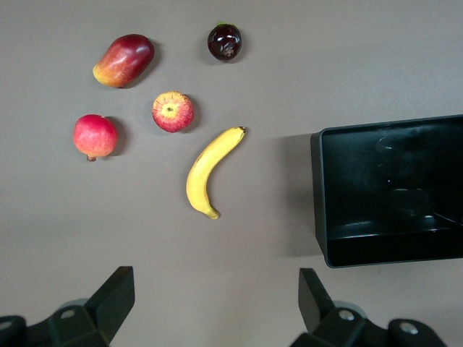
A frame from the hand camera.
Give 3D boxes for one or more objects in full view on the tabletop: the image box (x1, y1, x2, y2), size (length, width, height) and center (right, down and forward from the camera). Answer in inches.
- red apple: [93, 34, 155, 87], [4.6, 2.5, 2.1], [-7.5, -8.0, 20.4] in
- red apple: [73, 114, 118, 161], [3.0, 2.8, 2.8], [-9.7, -2.8, 20.9] in

